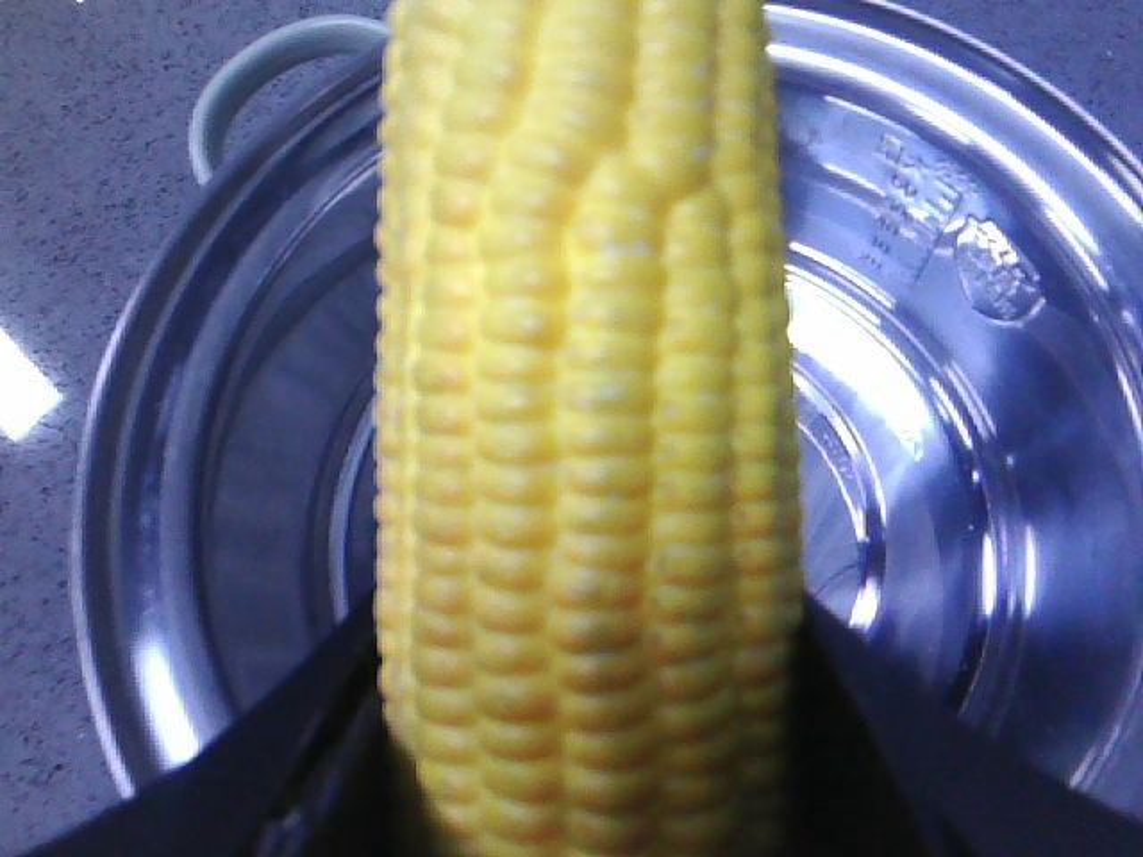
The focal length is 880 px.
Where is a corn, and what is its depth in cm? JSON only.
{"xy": [590, 588], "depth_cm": 8.0}
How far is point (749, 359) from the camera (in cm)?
8.6
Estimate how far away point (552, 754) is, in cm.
8.0
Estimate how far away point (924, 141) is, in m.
0.222
